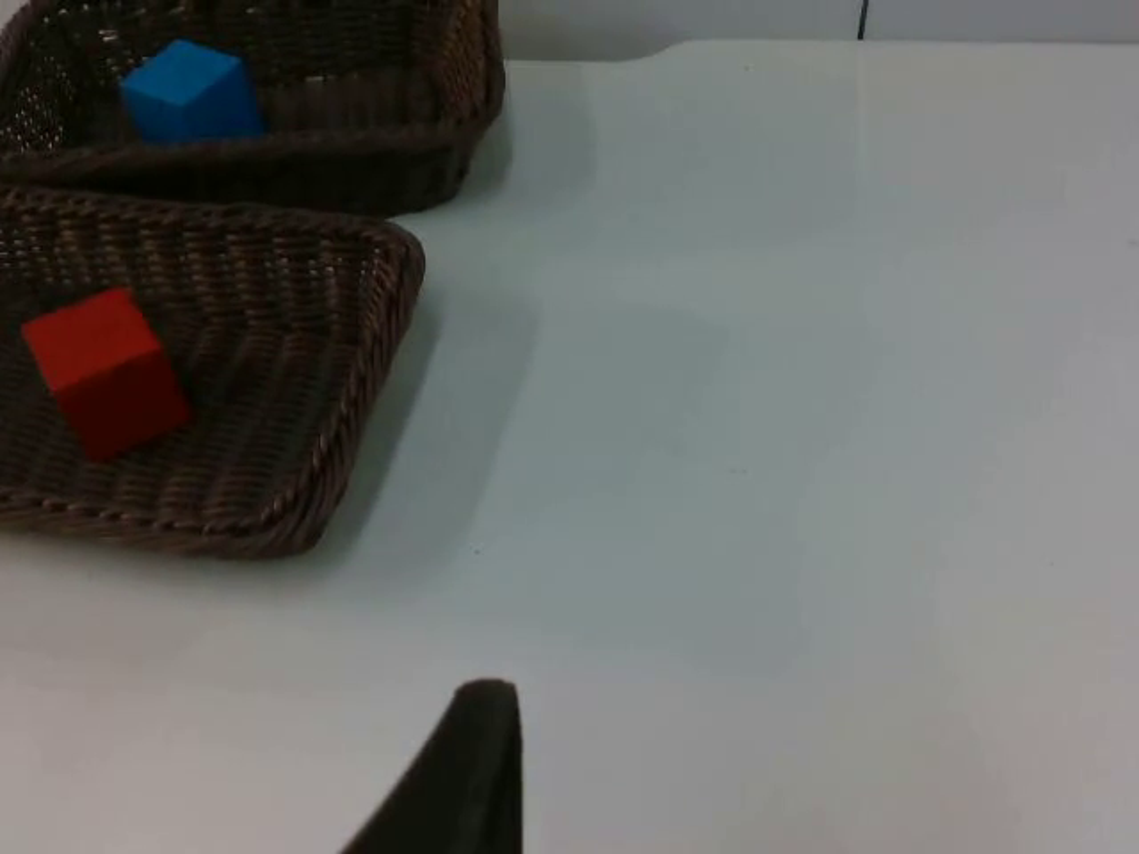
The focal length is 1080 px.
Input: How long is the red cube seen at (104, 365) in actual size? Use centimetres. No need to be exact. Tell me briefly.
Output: Around 7 centimeters long.
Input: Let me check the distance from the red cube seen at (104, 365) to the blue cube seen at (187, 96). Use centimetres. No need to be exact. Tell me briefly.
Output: My estimate is 20 centimeters.
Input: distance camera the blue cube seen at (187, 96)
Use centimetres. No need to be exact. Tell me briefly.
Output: The blue cube seen at (187, 96) sits about 59 centimeters away.
